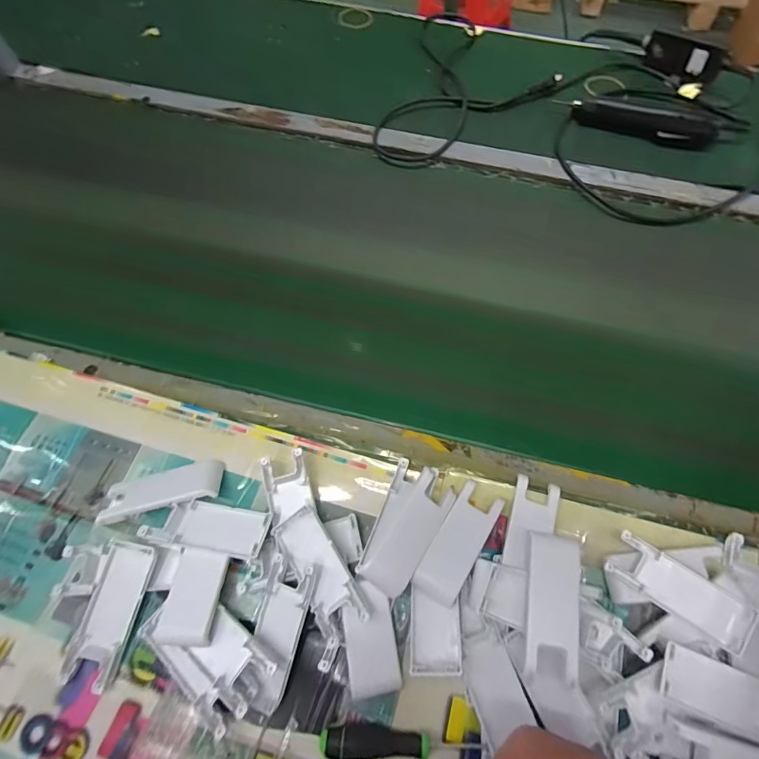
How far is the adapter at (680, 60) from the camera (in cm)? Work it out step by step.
Edge pixels: (643, 46), (721, 70)
True size across the line of sight ≈ 12.9 cm
Apparent size = sqrt((721 - 643)^2 + (70 - 46)^2) = 82 px
Focal length ≈ 430 px
Depth = focal length * true size / apparent size = 430 * 12.9 / 82 = 67.6 cm
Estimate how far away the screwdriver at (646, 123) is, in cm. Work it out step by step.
Edge pixels: (574, 102), (745, 130)
True size across the line of sight ≈ 25.3 cm
Apparent size = sqrt((745 - 574)^2 + (130 - 102)^2) = 173 px
Depth = focal length * true size / apparent size = 430 * 25.3 / 173 = 62.9 cm
